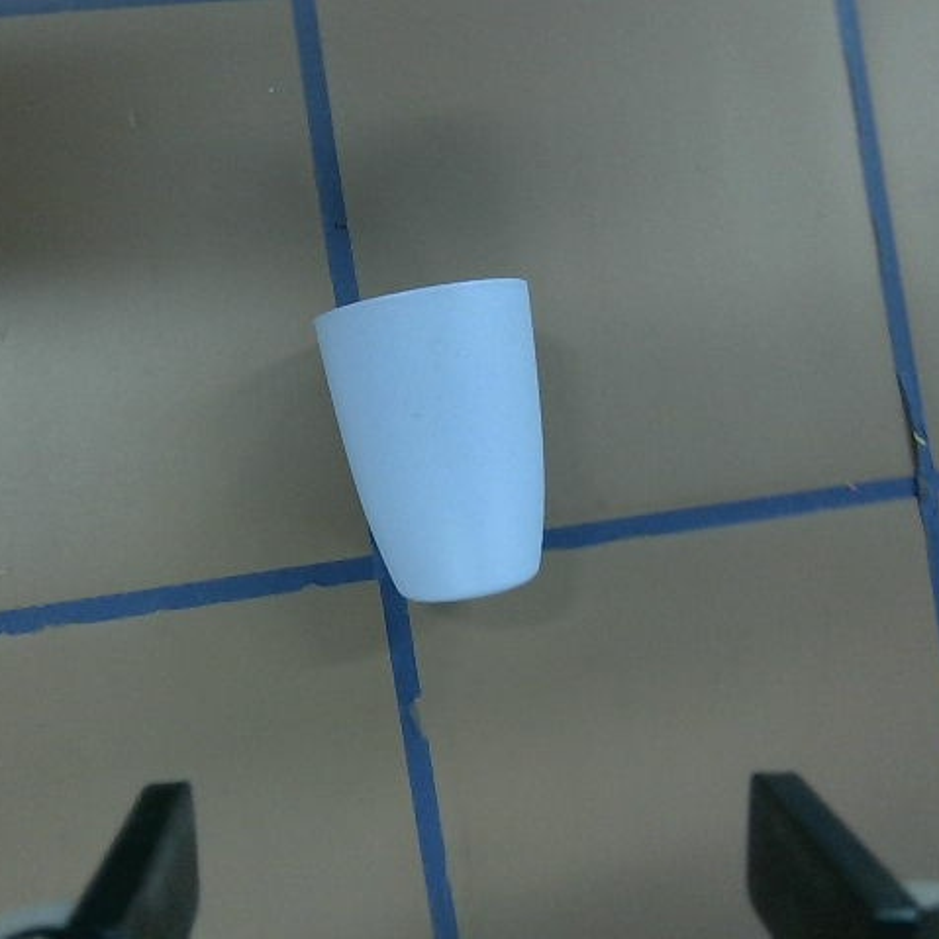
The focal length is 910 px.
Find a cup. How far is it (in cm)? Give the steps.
Location: (430, 369)
Opposite edges: (418, 289), (479, 594)
Span in pixels = √((479 - 418)² + (594 - 289)²) = 311 px
Physical span ≈ 10.5 cm
Distance from the camera = focal length × physical span / span in pixels = 910 × 10.5 / 311 = 30.7 cm
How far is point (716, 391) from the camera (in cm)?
38.5
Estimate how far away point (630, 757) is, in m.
0.374
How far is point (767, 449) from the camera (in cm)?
38.7
